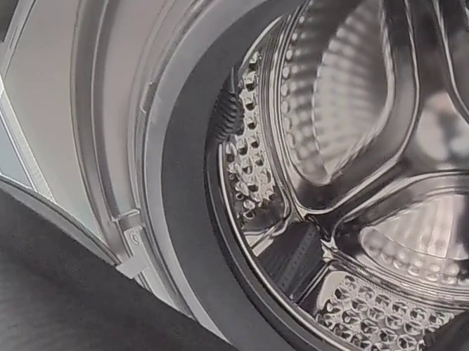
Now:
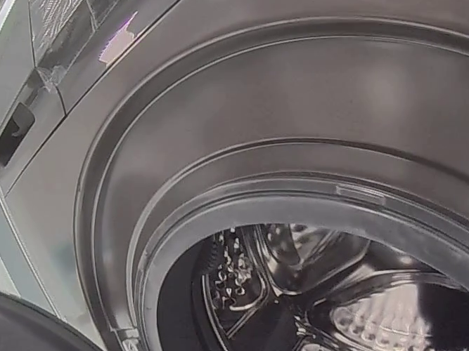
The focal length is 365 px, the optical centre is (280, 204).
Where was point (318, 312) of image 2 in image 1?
[346, 233]
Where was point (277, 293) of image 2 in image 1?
[301, 212]
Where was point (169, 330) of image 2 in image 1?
[175, 203]
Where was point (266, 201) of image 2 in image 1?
out of view
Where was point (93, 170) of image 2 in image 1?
out of view
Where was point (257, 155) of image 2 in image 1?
out of view
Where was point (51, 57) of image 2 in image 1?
out of view
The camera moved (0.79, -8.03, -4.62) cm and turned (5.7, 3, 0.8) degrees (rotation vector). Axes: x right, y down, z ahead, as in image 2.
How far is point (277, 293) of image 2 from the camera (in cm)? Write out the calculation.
In image 1: (301, 212)
Lens distortion: small
Corrected for the turn = (301, 212) rotated by (-5.7, -3, -0.8) degrees = (282, 248)
Disparity in y = 248 − 293 = -45 px
Pixels from centre = 248 − 204 = 44 px
Depth = (focal length × move down − pixels from centre × move ahead) / disparity = (365 × (-8.03) − 44 × (-4.62)) / (-45) = (-2930.95 − (-203.28)) / (-45) = -2727.67 / (-45) = 60.6 cm
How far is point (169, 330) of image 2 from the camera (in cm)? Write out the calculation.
In image 1: (175, 203)
Lens distortion: too large to triangulate
Estimated depth ≈ 28.8 cm
